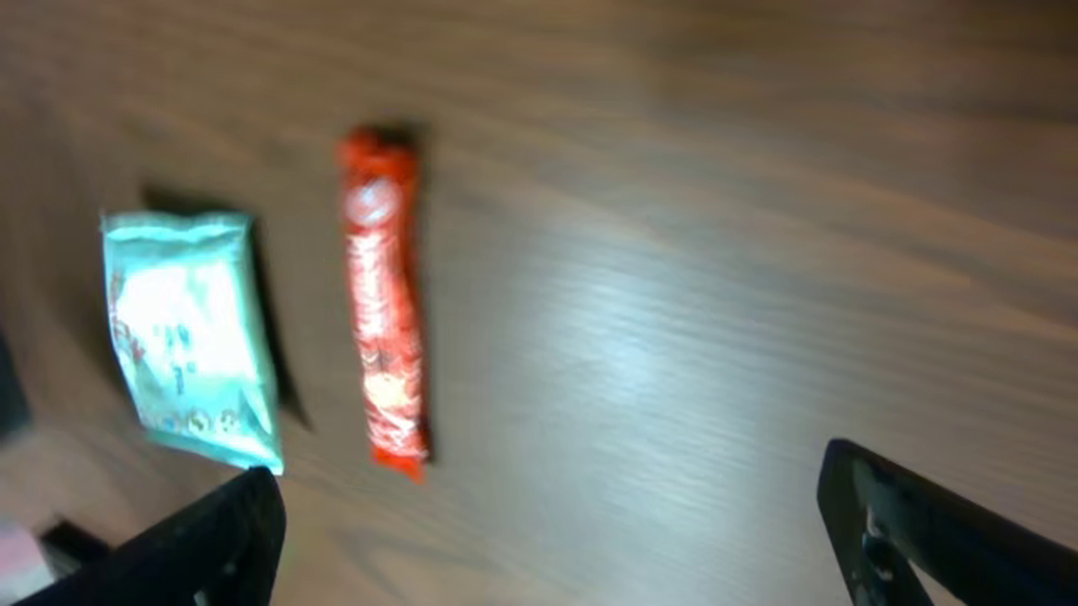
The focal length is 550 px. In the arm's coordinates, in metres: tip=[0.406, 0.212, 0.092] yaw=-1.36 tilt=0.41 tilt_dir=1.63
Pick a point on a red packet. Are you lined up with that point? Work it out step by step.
Red packet: at (379, 160)
Going straight down, the gripper lands at: (656, 307)
Error right in the picture ≈ -0.098 m
Error up in the picture ≈ 0.043 m
Picture right, in the arm's axes = (cos(yaw), sin(yaw)) = (cos(-1.36), sin(-1.36)) = (0.209, -0.978)
Picture up, in the arm's axes = (-sin(yaw), cos(yaw)) = (0.978, 0.209)
Move = error right · picture right + error up · picture up = -0.098 · (0.209, -0.978) + 0.043 · (0.978, 0.209) = (0.022, 0.105) m
Target = tip + move = (0.406, 0.212) + (0.022, 0.105) = (0.428, 0.317) m
Length of the move = √(0.022² + 0.105²) = 0.107 m
Lined up (within 0.02 m)? 0.107 ≥ 0.02, so no
